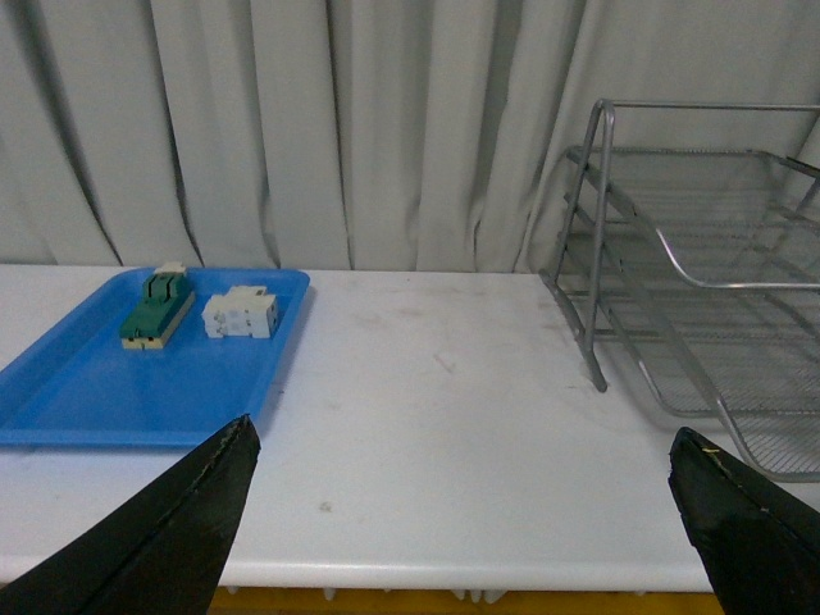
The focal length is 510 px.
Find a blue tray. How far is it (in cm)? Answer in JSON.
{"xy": [77, 385], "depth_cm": 51.9}
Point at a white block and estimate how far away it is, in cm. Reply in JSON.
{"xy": [241, 314], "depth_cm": 57.9}
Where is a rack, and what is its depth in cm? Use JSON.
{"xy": [597, 244], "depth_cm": 52.2}
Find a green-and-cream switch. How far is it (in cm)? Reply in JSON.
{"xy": [158, 309], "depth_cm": 60.0}
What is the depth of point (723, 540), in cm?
8.3
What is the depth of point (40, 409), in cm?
48.7
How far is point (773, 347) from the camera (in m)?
0.584
